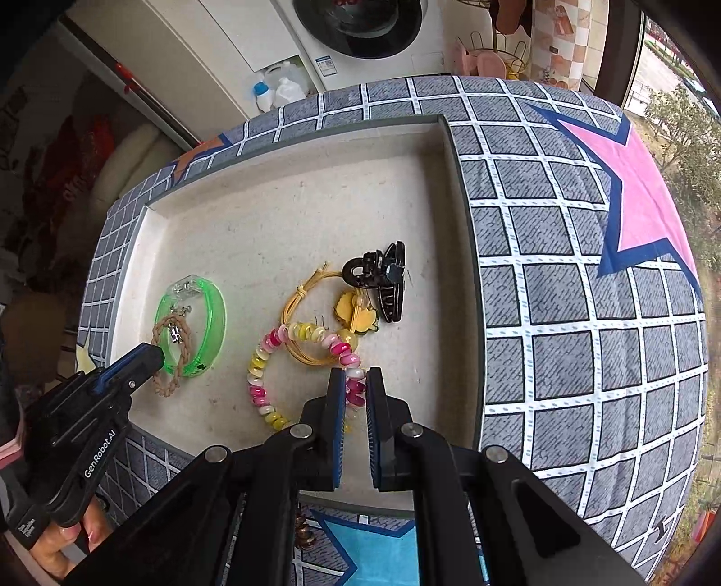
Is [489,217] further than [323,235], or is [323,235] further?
[323,235]

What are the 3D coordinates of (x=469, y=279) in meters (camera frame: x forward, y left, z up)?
(0.119, -0.054, 0.013)

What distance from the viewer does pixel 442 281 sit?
0.141m

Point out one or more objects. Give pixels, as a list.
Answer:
- pink star [649,198]

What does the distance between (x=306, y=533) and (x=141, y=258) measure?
28.1cm

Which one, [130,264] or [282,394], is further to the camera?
[130,264]

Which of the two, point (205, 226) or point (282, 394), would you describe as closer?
point (282, 394)

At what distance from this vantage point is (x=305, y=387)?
0.149 meters

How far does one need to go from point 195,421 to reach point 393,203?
0.206 metres

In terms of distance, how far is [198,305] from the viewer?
0.191 m

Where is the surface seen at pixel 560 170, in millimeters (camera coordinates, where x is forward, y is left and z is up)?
(135, -146, 96)

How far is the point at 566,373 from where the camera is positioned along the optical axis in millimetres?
111

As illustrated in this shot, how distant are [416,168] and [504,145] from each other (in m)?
0.072

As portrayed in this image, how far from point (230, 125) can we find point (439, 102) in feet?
3.487

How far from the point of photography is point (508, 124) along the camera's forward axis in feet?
0.508

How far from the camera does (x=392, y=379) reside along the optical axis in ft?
0.450

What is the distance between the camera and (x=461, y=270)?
0.455 feet

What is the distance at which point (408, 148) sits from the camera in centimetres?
16.3
